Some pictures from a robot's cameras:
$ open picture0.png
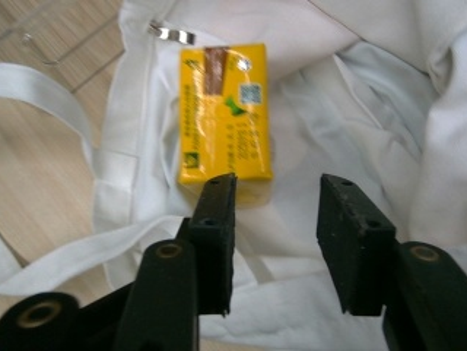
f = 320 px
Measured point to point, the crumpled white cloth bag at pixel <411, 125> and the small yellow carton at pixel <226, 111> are 15.7 centimetres apart.
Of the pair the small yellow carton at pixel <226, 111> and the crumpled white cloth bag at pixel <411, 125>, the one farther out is the crumpled white cloth bag.
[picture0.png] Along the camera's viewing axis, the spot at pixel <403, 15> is 18.4 centimetres out.
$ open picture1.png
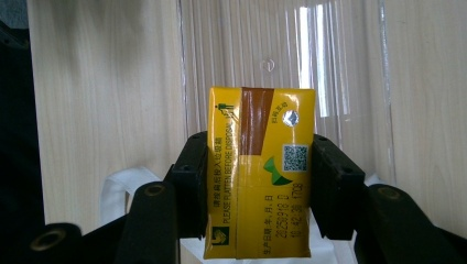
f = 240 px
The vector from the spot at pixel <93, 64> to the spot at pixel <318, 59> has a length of 23.5 centimetres.
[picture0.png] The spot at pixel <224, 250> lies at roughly 7.4 centimetres from the camera.
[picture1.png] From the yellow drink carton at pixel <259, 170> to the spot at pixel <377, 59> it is 24.2 centimetres.
